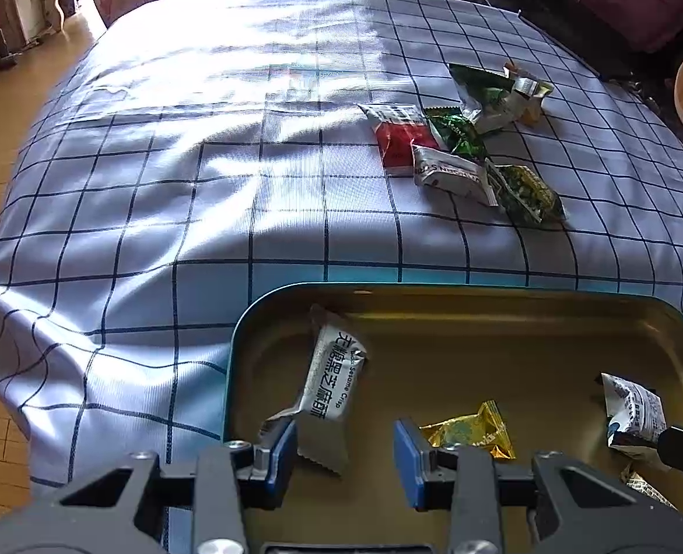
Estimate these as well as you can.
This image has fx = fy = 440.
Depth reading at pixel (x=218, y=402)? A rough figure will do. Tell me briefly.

Approximately 19 centimetres.

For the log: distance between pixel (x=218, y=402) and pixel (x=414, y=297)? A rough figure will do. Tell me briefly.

Approximately 12 centimetres.

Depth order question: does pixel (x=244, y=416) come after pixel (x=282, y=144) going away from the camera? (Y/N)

N

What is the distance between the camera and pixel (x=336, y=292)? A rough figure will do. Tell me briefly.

23 centimetres, roughly.

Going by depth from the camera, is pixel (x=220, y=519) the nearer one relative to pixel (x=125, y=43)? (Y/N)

Y

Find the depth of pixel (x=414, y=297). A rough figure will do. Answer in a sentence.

It's 23 centimetres away.

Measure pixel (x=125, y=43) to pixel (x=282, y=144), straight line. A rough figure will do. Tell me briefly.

About 26 centimetres, straight-line.

